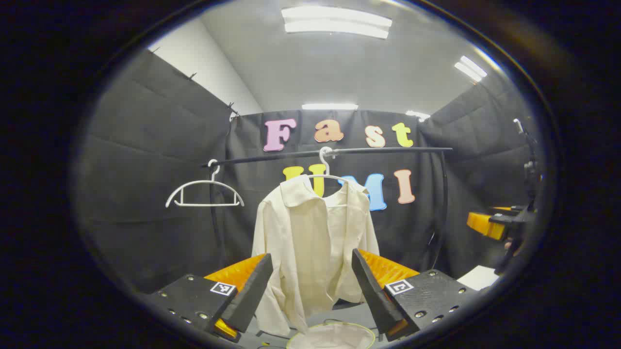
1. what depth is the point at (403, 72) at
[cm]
The point at (403, 72) lies at roughly 161.4cm from the camera.
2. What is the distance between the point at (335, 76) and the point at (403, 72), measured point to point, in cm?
In the real scene, the point at (335, 76) and the point at (403, 72) are separated by 120.4cm, point to point.
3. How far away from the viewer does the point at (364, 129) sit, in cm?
The z-distance from the camera to the point at (364, 129) is 105.3cm.
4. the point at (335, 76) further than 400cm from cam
No
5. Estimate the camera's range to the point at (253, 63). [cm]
The depth of the point at (253, 63) is 175.2cm.
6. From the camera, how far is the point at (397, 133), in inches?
Looking through the camera, the point at (397, 133) is about 38.1in away.
